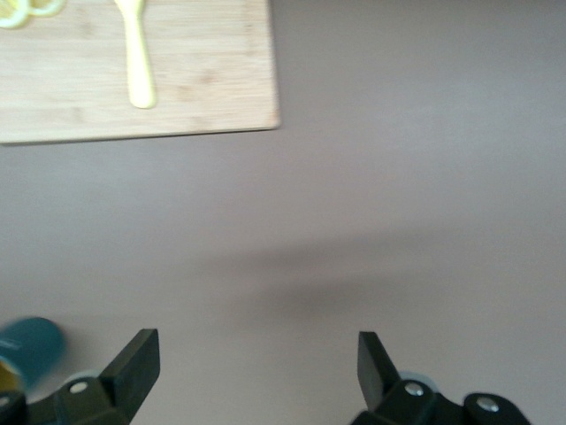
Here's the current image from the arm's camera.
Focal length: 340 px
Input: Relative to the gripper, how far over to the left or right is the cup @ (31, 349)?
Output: 262 mm to the left.
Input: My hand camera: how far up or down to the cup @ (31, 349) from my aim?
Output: 109 mm down.
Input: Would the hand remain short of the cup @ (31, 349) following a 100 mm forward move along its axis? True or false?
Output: True.
